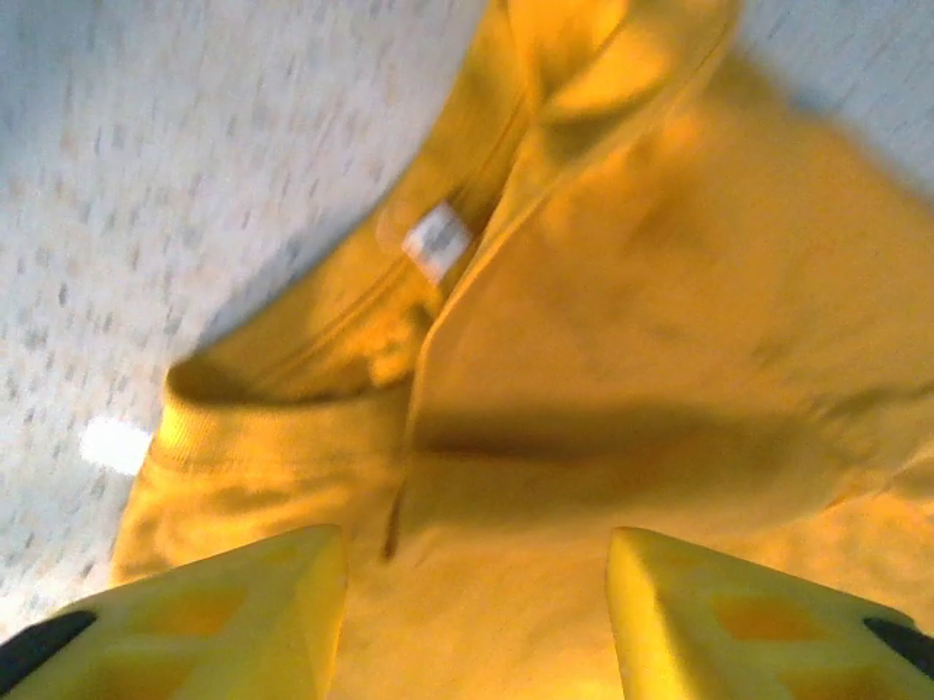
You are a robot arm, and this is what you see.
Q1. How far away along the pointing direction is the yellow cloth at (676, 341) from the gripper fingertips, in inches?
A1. ~4.3 in

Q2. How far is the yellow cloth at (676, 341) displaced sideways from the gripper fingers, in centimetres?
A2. Right 6.9 cm

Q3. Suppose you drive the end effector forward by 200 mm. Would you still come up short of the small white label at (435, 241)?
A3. No

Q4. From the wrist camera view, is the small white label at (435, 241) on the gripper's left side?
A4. Yes

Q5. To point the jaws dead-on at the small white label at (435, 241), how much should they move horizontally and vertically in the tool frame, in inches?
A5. Left 0.5 in and up 1.0 in

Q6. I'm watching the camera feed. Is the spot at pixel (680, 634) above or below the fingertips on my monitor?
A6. Below

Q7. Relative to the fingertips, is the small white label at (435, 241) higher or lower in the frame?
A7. Higher

